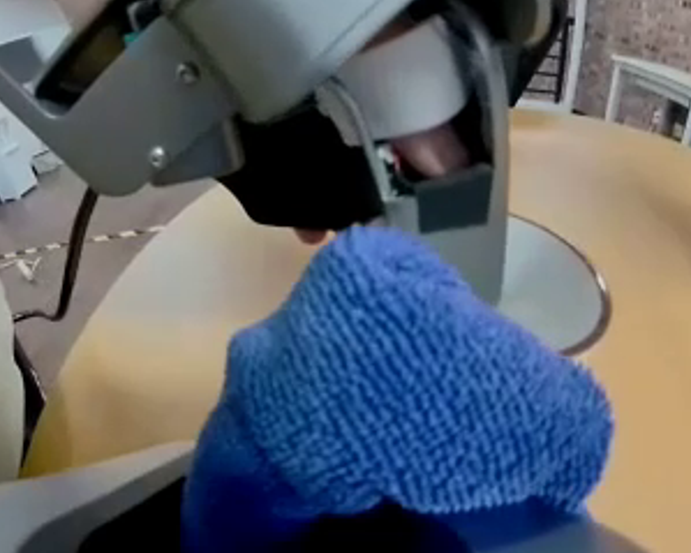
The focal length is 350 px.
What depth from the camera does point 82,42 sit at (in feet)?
0.19

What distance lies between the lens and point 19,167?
217.8cm

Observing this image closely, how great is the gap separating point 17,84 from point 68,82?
1.3 centimetres

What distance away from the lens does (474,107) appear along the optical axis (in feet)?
0.24

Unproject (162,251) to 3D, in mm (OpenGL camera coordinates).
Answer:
(-157, 23, -274)

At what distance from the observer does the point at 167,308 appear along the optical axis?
8.56 inches

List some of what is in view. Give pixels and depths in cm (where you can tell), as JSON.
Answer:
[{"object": "mug", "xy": [569, 288], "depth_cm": 23.2}, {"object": "blue cloth", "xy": [407, 396]}]

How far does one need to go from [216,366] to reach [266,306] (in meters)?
0.05

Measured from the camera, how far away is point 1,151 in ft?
6.38

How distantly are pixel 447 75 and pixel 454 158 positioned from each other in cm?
2.0

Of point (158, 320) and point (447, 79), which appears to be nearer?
point (447, 79)

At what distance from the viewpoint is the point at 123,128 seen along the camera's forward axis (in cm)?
6.7

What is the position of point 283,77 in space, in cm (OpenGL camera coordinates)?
(-0.9, 3.1, -4.9)

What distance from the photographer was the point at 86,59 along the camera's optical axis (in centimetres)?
6.2

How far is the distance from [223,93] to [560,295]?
240 mm

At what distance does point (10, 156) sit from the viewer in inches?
81.15

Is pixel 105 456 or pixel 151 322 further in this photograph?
pixel 151 322

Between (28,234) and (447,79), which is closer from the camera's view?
(447,79)
